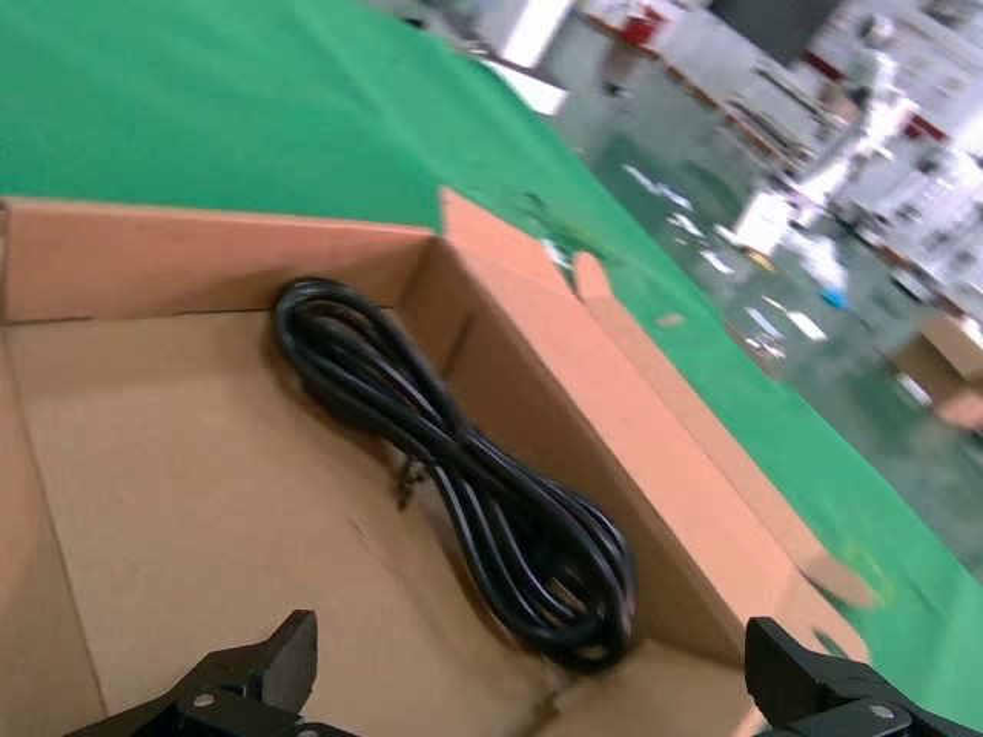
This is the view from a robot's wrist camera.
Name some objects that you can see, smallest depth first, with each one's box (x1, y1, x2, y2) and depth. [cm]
1. open cardboard box: [0, 193, 866, 737], 19.4 cm
2. black coiled cable: [273, 278, 636, 673], 22.9 cm
3. brown cardboard box: [892, 313, 983, 428], 327.6 cm

